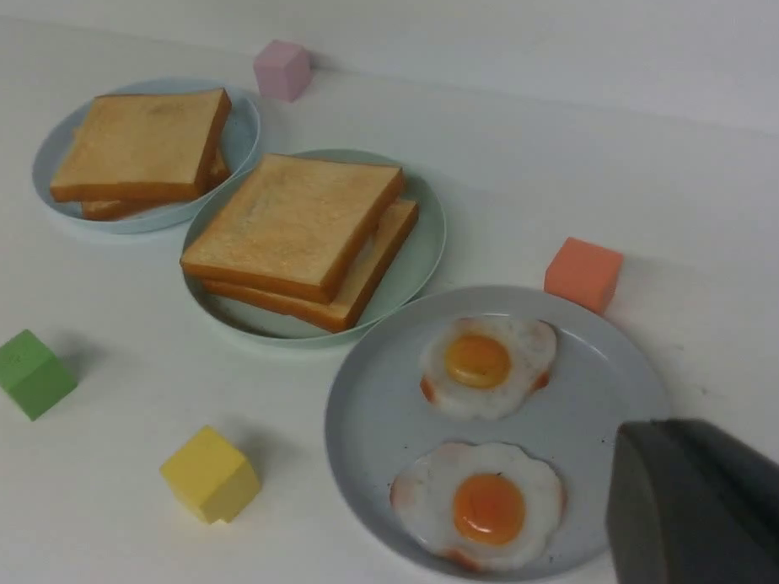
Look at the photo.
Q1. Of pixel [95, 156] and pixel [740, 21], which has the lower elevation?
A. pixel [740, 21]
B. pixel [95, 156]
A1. B

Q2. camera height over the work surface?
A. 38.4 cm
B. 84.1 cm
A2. A

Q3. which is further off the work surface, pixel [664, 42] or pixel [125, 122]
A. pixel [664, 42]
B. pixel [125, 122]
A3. A

